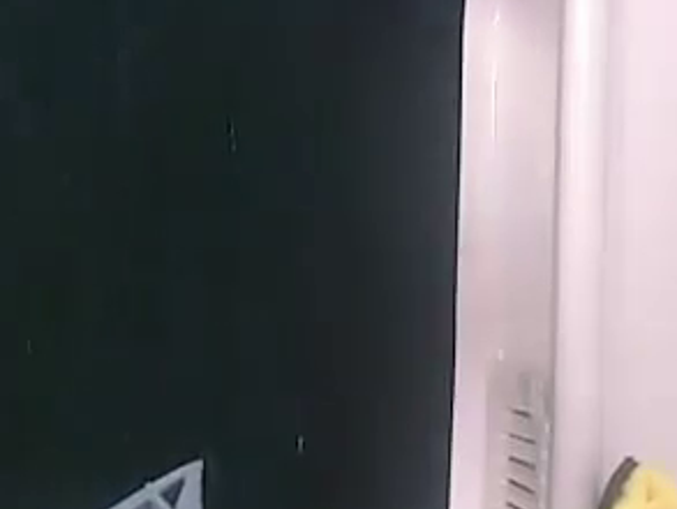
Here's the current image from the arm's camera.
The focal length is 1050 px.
- For this image, determine the depth of the surface at (618, 246). [centimetres] Tell me briefly.
- From where the picture was taken, the surface at (618, 246) is about 14 cm away.
- Can you tell how far the surface at (211, 40) is from the camera? [centimetres] Tell me briefly.
- The surface at (211, 40) is at a depth of 18 cm.
- What is the distance between the surface at (1, 301) and the surface at (433, 170), measured point to point? [centimetres] Tell me briefly.
- The real-world distance between the surface at (1, 301) and the surface at (433, 170) is approximately 8 cm.
- How far into the scene is the surface at (1, 301), counting from the camera? [centimetres] Tell me briefly.
- The surface at (1, 301) has a depth from the camera of 18 cm.
